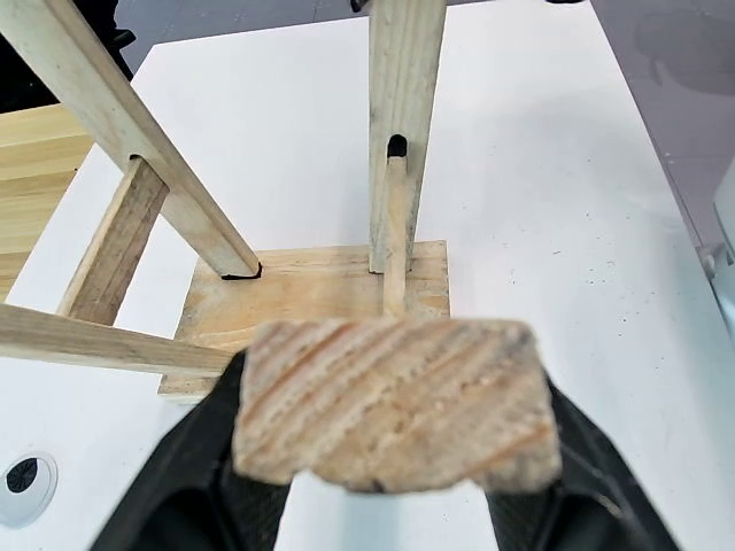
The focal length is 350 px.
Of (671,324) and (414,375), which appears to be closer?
(414,375)

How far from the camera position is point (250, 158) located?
405 millimetres

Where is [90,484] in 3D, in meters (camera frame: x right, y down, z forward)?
(-0.223, 0.140, 0.267)

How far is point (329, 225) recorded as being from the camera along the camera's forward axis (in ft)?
1.150

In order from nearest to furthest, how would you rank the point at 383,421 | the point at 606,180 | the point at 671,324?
the point at 383,421 < the point at 671,324 < the point at 606,180

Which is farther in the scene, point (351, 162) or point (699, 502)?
point (351, 162)

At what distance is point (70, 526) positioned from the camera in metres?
0.256

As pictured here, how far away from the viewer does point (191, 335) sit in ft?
0.939

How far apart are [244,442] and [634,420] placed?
0.934 ft

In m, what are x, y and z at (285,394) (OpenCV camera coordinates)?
(-0.017, 0.016, 0.061)

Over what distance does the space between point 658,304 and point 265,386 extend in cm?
33.2

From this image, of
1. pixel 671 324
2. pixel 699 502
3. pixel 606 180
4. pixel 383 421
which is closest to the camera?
pixel 383 421

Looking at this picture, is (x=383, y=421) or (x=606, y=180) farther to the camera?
(x=606, y=180)

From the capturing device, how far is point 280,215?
36.4cm

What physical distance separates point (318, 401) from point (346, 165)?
368 mm

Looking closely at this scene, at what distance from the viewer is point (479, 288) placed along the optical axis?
0.304m

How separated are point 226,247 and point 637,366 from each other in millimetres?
325

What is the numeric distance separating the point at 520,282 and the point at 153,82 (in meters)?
0.569

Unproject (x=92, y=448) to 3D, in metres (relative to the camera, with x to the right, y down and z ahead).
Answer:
(-0.231, 0.116, 0.279)

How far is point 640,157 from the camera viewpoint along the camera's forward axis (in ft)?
1.150

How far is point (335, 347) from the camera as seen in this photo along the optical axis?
64mm

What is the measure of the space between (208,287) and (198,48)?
0.448 metres

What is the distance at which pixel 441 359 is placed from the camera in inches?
2.42
